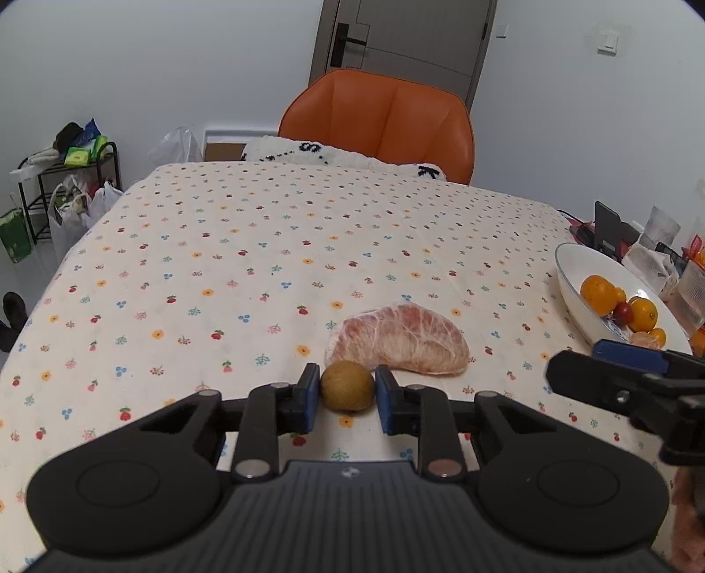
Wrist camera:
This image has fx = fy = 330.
camera depth of the point at (374,256): 27.9 cm
farthest of the point at (117,262) and the point at (85,424): The point at (117,262)
camera proximity the point at (173,259) vs the point at (620,273): The point at (173,259)
closer to camera (the point at (198,208) vs the point at (295,190)): The point at (198,208)
